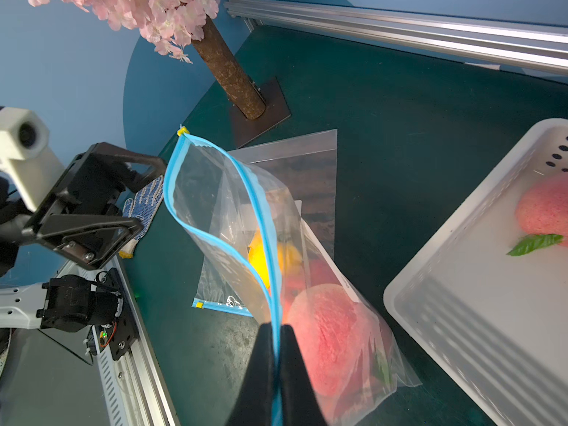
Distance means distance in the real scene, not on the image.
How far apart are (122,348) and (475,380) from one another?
0.600 metres

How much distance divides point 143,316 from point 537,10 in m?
0.803

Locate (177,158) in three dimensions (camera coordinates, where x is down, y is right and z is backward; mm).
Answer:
(-39, -81, -179)

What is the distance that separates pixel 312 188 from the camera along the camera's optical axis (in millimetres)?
459

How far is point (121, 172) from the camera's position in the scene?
0.266 m

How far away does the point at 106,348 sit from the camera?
0.549 m

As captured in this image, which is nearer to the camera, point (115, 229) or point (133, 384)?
point (115, 229)

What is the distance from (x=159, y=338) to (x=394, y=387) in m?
0.430

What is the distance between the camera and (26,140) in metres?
0.183

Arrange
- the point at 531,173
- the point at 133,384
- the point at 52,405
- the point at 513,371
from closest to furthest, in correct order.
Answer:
the point at 513,371
the point at 531,173
the point at 133,384
the point at 52,405

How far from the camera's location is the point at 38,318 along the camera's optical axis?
41.4 centimetres

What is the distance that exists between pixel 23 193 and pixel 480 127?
1.802 feet

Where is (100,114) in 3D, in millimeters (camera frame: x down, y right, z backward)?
(-249, -496, -620)

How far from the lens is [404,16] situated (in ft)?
1.347

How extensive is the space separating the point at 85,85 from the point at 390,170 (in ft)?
2.386

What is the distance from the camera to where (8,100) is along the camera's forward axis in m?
0.500

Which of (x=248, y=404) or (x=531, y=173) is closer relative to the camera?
(x=248, y=404)

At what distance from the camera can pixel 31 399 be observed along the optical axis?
1.974 ft

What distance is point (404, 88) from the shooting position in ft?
1.470

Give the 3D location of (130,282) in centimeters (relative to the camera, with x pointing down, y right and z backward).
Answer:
(15.9, -38.4, -59.7)

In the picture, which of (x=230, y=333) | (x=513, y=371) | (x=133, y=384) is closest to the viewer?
(x=513, y=371)

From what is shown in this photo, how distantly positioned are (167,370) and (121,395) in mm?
126

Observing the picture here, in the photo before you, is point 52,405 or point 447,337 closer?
point 447,337
